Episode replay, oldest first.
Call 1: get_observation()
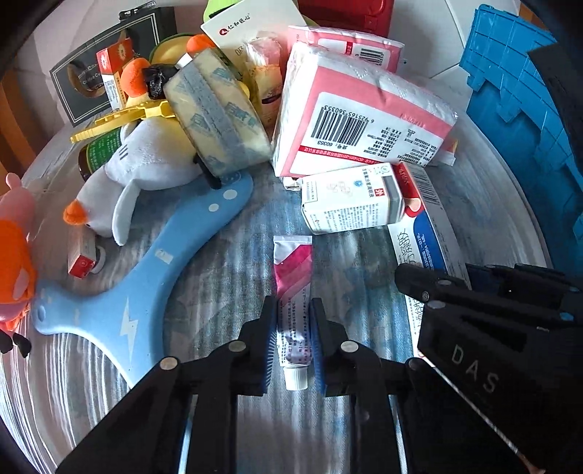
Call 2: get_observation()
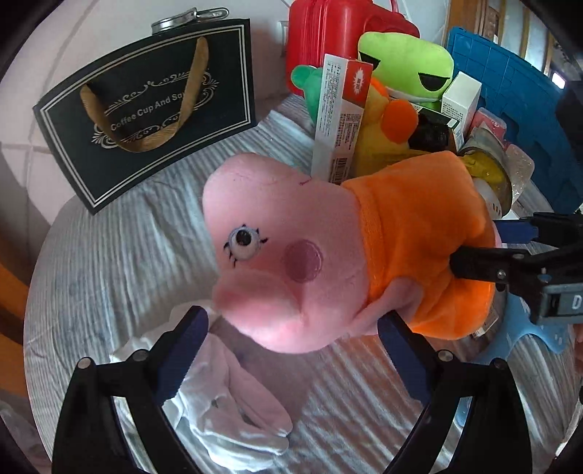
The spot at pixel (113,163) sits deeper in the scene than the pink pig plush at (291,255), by 9 centimeters.
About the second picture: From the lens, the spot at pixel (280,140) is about 28 centimeters away.
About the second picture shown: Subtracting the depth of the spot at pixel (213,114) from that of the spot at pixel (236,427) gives -16 centimeters.
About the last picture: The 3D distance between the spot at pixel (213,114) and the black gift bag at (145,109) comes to 9 centimeters.
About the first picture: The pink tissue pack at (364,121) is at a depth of 11 centimeters.
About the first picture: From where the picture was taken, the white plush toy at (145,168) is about 12 centimeters away.
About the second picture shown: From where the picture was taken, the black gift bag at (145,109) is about 18 centimeters away.
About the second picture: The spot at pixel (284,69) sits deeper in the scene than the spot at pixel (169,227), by 15 centimeters.
